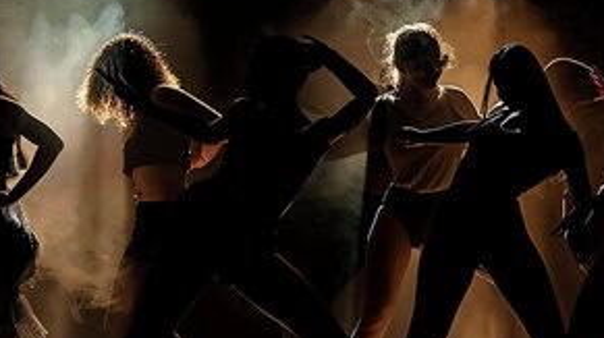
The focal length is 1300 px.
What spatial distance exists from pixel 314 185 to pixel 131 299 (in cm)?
248

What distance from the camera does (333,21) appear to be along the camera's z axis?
384 inches

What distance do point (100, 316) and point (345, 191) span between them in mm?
2027

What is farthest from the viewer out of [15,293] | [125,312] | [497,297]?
[497,297]

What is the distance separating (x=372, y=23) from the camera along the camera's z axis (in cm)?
979

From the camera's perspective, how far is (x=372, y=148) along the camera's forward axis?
6.58 m

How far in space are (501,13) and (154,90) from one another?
371cm

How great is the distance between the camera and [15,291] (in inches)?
249

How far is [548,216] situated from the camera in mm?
9426

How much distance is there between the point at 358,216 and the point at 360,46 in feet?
4.28

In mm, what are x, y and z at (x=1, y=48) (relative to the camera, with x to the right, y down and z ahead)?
(-2331, -932, 10117)

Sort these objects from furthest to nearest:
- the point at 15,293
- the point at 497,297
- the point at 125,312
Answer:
the point at 497,297, the point at 125,312, the point at 15,293

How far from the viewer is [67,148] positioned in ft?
32.5

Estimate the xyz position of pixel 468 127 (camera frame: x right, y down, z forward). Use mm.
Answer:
(682, -170, 5312)

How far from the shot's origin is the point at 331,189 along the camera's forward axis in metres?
9.53

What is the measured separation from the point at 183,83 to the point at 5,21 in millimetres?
1594

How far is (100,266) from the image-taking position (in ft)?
31.8

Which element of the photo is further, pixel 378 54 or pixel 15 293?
pixel 378 54

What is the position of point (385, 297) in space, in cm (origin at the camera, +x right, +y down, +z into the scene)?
(43, 67, 671)

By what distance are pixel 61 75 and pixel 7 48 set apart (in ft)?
1.62

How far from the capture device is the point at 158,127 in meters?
7.25

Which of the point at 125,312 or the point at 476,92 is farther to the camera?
the point at 476,92

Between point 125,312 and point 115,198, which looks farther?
point 115,198
